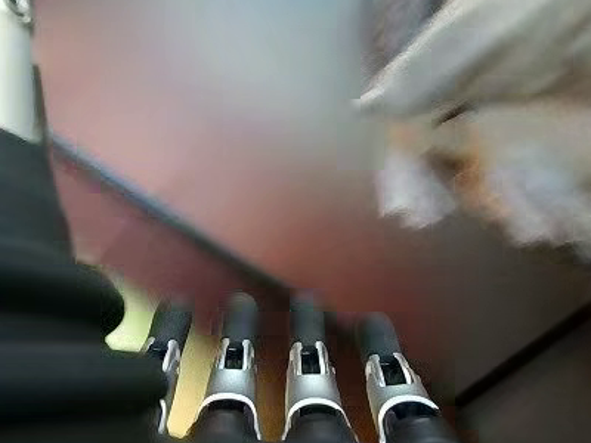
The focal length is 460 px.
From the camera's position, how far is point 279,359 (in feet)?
2.913

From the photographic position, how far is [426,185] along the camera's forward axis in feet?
1.010

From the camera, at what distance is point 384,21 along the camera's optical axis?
2.134 feet

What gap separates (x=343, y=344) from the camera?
3.397 ft

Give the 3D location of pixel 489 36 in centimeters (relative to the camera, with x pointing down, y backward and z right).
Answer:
(-9.6, -25.0, 9.8)

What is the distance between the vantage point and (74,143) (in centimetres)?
91.2

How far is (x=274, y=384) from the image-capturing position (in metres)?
0.837

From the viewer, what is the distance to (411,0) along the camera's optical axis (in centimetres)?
63.6

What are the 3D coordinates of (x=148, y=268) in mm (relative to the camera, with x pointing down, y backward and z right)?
(85, -838, -275)

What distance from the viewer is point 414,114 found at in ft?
0.892

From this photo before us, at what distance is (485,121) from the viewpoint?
0.288 meters

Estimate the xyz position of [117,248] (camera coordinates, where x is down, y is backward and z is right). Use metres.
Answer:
(0.049, -0.827, -0.329)
